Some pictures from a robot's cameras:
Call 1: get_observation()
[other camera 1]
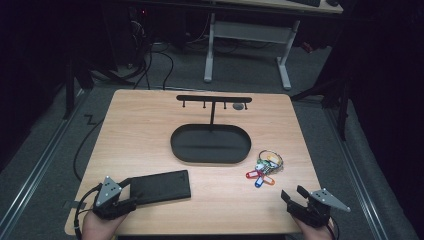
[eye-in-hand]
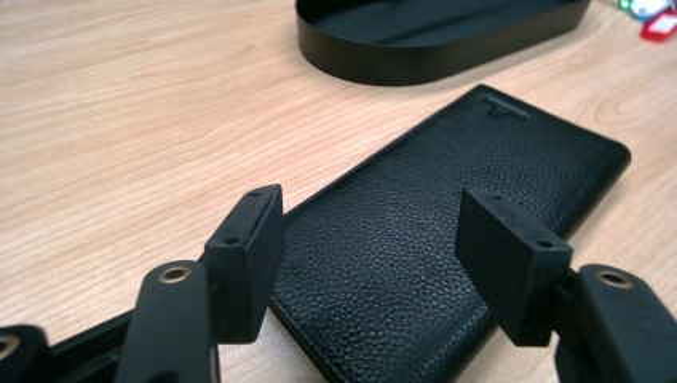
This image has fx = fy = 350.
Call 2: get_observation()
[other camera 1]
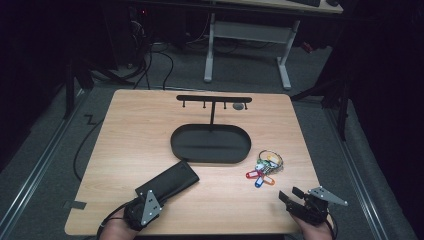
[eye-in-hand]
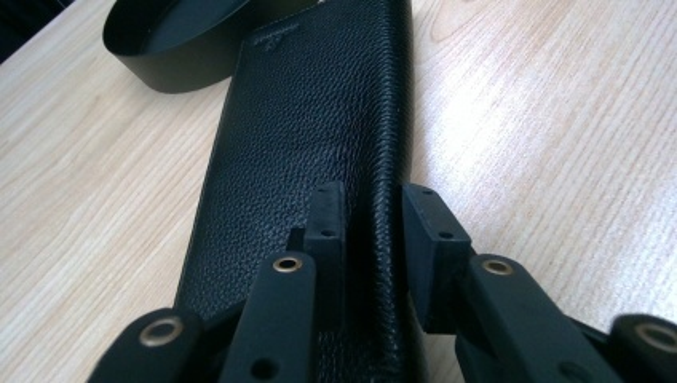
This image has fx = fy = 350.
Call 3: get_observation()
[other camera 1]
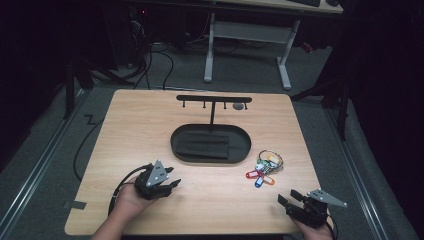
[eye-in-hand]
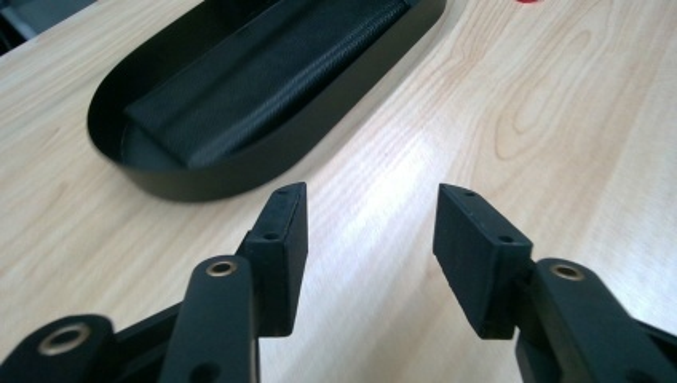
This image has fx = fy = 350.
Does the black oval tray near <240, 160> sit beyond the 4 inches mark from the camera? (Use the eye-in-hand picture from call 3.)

yes

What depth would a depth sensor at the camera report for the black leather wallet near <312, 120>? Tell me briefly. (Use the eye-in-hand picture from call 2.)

Somewhere near 5.6 inches.

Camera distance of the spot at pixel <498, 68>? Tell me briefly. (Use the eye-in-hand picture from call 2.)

Close to 5.8 inches.

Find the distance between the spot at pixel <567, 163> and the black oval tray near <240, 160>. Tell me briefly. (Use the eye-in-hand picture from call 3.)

I'd say 6.5 inches.

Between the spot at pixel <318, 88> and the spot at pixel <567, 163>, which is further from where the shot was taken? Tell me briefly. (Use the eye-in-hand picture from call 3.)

The spot at pixel <318, 88> is farther.

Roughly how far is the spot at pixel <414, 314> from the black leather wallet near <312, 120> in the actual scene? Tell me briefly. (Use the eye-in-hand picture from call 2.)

Roughly 3.4 inches.

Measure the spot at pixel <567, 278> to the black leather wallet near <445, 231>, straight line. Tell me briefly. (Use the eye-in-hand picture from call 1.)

The distance is about 3.2 inches.

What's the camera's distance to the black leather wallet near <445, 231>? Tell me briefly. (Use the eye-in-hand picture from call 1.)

Close to 5.9 inches.

